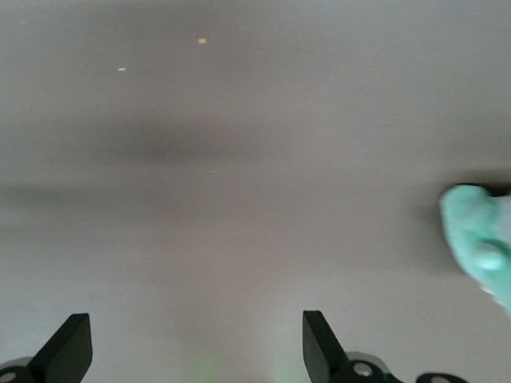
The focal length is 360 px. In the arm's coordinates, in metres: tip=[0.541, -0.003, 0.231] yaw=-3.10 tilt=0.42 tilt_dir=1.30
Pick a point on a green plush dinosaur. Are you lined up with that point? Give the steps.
Green plush dinosaur: at (477, 218)
Spot straight below the gripper: (238, 133)
Offset right in the picture ≈ 0.224 m
Offset up in the picture ≈ -0.054 m
Picture right, in the arm's axes = (cos(yaw), sin(yaw)) = (cos(-3.10), sin(-3.10)) = (-0.999, -0.042)
Picture up, in the arm's axes = (-sin(yaw), cos(yaw)) = (0.042, -0.999)
Move = offset right · picture right + offset up · picture up = 0.224 · (-0.999, -0.042) + (-0.054) · (0.042, -0.999) = (-0.226, 0.045) m
Target = tip + move = (0.541, -0.003) + (-0.226, 0.045) = (0.315, 0.042) m
Length of the move = √((-0.226)² + 0.045²) = 0.230 m
Lined up (within 0.02 m)? 0.230 ≥ 0.02, so no
